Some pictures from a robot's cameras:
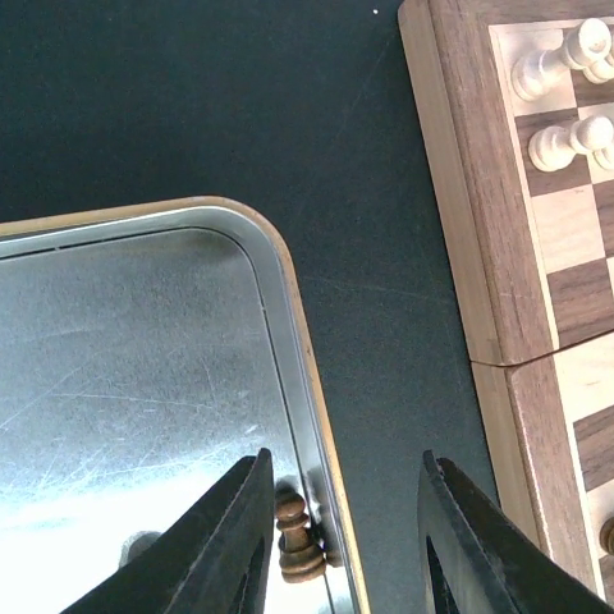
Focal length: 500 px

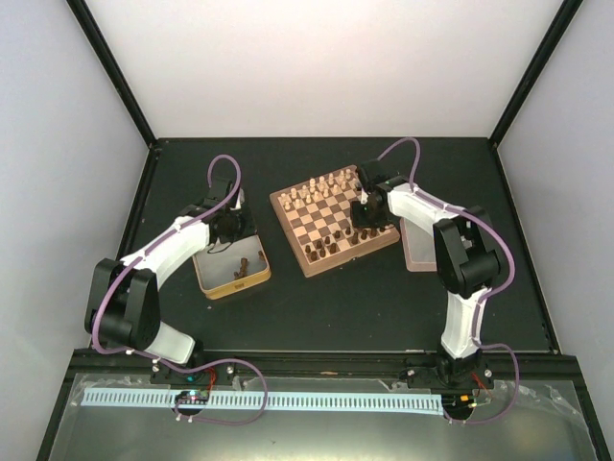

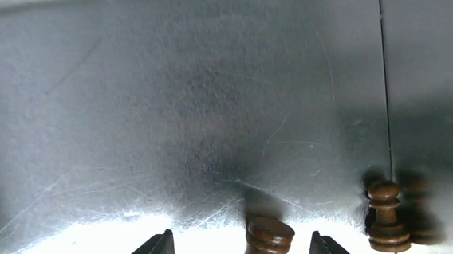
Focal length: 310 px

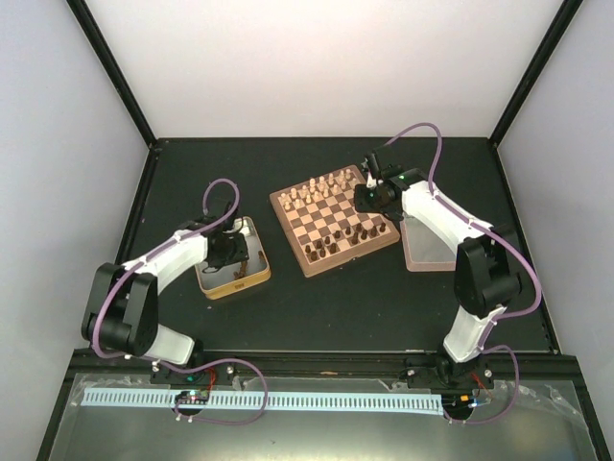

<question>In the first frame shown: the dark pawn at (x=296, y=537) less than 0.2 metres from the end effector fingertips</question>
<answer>yes</answer>
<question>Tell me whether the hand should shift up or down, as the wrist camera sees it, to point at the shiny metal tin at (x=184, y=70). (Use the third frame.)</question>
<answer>up</answer>
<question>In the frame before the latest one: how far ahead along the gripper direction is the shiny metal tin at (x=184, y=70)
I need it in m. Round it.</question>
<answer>0.04</answer>
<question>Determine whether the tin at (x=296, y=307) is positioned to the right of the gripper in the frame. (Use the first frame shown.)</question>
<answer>no</answer>
